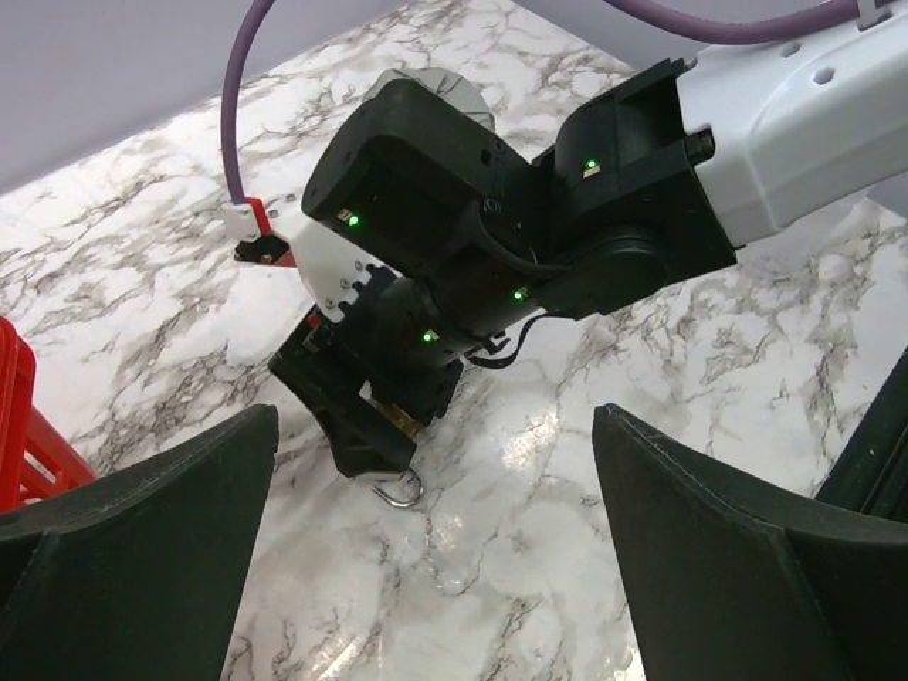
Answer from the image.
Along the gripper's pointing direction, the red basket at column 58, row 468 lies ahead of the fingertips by 2.8cm.
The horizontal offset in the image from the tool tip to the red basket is 16.2cm to the left.
